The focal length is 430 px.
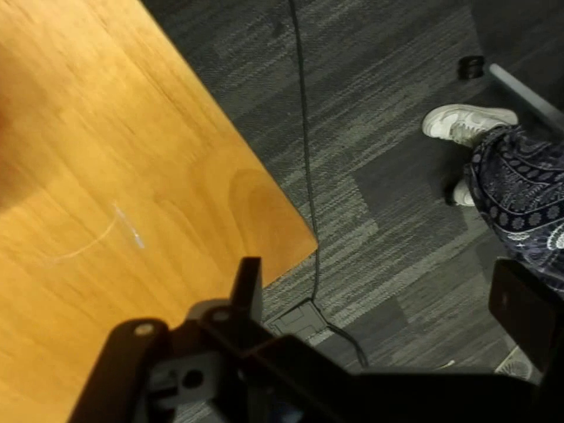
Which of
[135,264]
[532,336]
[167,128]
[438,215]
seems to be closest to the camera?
[532,336]

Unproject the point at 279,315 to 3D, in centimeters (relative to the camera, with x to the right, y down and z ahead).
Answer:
(-0.8, 33.4, 138.6)

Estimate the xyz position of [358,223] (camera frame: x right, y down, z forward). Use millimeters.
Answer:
(233, 37, 1311)

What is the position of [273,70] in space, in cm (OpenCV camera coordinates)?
(-2.1, -35.2, 107.7)

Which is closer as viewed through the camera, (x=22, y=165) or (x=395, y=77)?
(x=22, y=165)

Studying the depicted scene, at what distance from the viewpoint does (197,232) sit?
11.05 inches

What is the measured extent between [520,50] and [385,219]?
59.5 centimetres

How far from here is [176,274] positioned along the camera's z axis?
0.289 meters

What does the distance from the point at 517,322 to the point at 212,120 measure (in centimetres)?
18.8

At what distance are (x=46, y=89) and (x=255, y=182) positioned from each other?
124mm

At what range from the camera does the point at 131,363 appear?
0.096 metres

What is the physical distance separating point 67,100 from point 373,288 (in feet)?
4.254

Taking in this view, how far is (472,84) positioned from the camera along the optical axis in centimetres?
117.6

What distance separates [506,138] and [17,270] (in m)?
1.054

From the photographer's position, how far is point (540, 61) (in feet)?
3.903

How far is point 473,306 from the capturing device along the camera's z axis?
1.530 m

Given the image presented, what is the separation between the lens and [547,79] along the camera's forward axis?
3.976 feet

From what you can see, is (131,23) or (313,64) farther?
(313,64)

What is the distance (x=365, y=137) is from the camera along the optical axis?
3.925 feet

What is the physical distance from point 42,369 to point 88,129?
16.8 centimetres

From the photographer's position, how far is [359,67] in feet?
3.641

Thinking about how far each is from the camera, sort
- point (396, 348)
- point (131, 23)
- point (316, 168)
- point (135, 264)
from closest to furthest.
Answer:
point (131, 23) → point (135, 264) → point (316, 168) → point (396, 348)

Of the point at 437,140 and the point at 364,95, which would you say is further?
the point at 437,140
